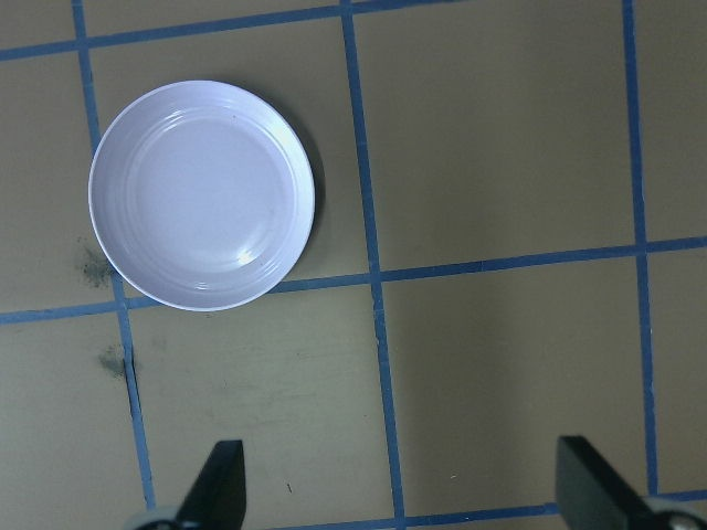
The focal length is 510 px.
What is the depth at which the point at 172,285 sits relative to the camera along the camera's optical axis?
18.39 inches

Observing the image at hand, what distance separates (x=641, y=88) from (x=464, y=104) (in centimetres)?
15.6

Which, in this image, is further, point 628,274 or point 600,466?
point 628,274

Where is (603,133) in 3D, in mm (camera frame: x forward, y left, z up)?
(455, -217, 115)

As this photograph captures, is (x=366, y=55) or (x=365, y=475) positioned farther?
(x=365, y=475)

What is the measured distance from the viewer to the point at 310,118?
46.2 centimetres

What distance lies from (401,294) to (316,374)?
0.364 feet

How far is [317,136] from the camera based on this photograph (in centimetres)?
46.3

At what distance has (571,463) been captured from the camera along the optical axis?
13.4cm

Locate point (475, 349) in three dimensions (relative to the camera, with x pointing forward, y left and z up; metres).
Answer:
(0.475, -0.108, -0.082)

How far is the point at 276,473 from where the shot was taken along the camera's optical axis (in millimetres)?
492

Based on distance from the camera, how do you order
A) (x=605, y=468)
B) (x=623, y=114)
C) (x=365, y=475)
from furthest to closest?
(x=365, y=475) > (x=623, y=114) > (x=605, y=468)

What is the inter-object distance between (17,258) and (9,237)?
0.069 ft

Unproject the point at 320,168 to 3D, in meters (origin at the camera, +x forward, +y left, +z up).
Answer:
(0.466, 0.035, 0.085)

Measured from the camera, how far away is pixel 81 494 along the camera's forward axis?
0.501 metres

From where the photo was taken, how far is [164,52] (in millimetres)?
462

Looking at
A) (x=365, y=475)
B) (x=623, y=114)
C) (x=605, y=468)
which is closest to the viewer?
(x=605, y=468)

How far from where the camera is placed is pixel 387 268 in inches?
18.57

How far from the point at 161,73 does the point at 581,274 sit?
16.68 inches

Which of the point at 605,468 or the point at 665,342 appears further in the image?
the point at 665,342

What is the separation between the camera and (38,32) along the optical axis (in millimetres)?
464

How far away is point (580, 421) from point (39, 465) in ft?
1.725

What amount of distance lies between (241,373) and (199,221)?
149mm
